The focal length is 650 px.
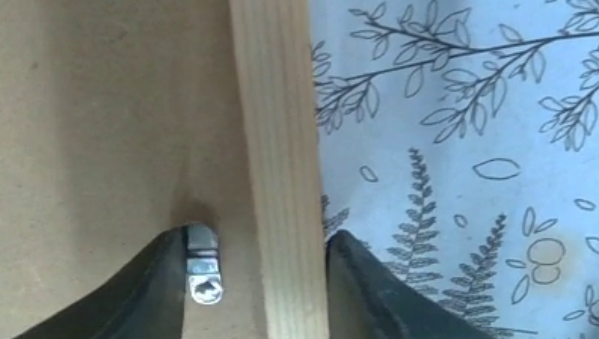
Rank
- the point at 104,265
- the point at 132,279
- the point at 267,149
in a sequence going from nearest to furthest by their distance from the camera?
1. the point at 132,279
2. the point at 267,149
3. the point at 104,265

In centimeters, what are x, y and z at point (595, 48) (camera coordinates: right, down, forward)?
(6.3, -2.6, 14.3)

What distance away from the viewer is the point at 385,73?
0.472 feet

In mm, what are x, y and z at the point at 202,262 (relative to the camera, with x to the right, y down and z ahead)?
(-24, 23, 159)

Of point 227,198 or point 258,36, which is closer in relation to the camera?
point 258,36

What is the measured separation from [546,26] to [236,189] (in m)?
0.08

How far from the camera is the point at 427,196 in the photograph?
157mm

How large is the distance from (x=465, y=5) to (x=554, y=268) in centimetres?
7.1

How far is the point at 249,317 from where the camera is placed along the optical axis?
0.17m

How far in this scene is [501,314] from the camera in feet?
0.56

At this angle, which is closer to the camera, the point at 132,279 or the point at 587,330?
the point at 132,279

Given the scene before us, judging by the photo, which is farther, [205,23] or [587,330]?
[587,330]

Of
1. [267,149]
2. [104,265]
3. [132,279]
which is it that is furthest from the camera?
[104,265]

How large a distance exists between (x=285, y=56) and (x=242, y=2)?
1.3 cm

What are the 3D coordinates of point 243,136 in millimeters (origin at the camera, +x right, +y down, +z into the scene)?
(-13, -7, 144)

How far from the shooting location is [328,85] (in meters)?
0.14

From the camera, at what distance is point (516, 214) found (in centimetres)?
16.0

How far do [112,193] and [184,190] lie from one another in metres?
0.02

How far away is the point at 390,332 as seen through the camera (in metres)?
0.09

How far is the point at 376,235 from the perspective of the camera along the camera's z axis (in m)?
0.16

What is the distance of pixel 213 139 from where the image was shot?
0.14 meters

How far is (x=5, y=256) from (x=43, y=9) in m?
0.06
